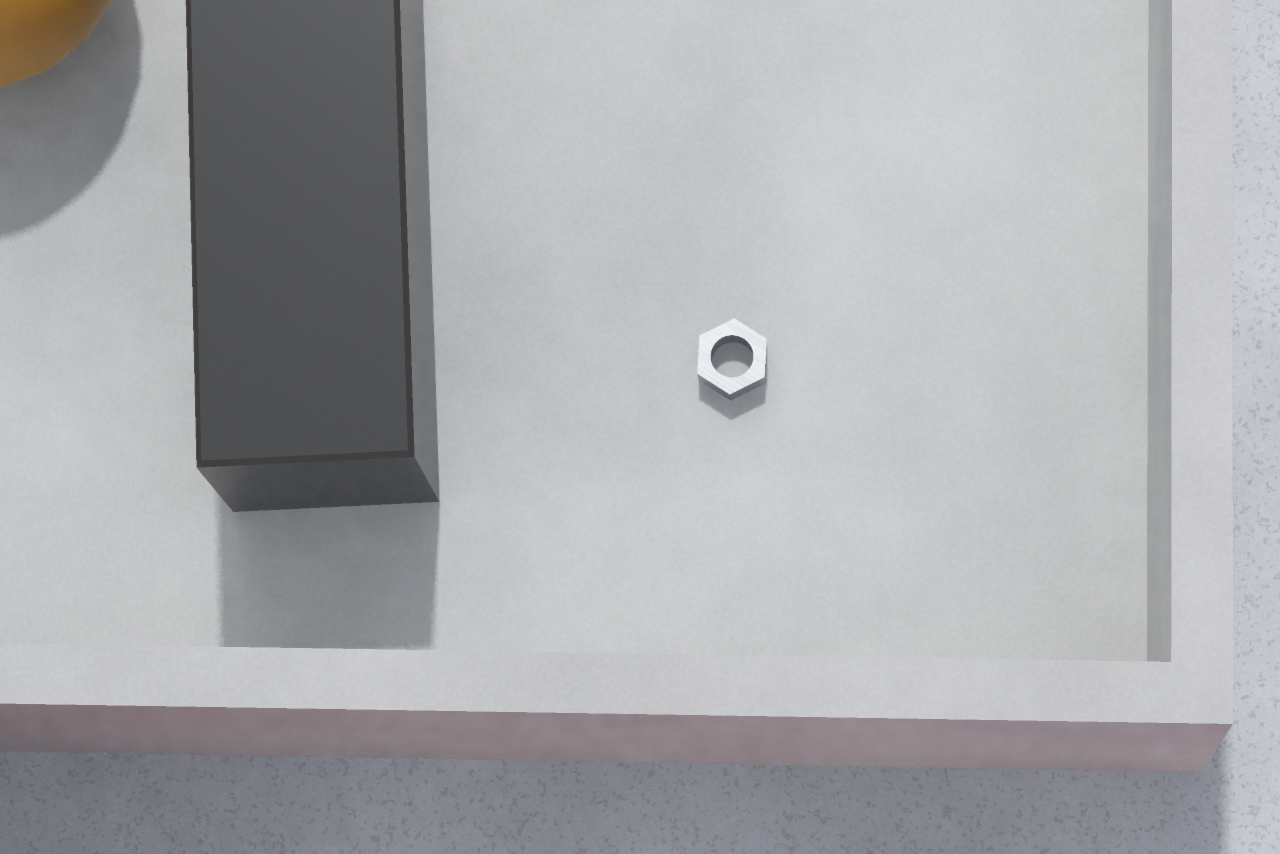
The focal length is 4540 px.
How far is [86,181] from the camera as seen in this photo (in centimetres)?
88.5

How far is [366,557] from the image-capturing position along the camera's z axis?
86.8 centimetres

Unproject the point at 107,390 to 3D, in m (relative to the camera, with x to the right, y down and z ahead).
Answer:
(-0.103, -0.007, 0.877)

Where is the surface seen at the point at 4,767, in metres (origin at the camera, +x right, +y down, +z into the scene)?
(-0.121, 0.065, 0.867)

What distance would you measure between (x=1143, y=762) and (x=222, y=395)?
0.183 metres

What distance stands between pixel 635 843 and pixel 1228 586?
0.136m

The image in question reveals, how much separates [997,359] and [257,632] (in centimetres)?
15.1

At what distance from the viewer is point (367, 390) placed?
0.823m

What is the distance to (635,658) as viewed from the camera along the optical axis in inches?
31.07

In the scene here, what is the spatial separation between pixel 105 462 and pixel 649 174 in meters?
0.119

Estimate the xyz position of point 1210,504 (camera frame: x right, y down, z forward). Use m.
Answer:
(0.099, 0.013, 0.789)

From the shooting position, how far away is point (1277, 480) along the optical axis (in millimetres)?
865

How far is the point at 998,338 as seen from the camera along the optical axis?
870mm

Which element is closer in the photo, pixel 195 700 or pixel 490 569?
pixel 195 700

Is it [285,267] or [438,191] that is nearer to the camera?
[285,267]

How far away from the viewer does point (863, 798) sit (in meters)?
0.858

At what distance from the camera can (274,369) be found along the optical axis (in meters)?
0.824

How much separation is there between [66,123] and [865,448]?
169mm

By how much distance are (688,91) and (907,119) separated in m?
0.043

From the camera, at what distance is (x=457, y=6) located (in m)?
0.888
